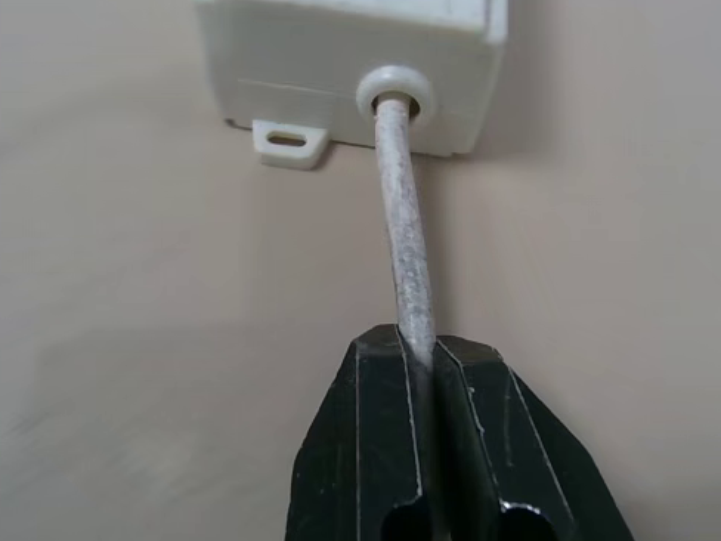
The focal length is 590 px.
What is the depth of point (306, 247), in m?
0.131
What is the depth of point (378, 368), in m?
0.075
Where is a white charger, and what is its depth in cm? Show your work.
Position in the image: (318, 27)
Edges: (207, 53), (501, 53)
Apparent size = 501 - 207 = 294 px
Real size: about 6.2 cm
Depth = focal length * real size / apparent size = 590 * 6.2 / 294 = 12.4 cm
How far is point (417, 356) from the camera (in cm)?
8.8
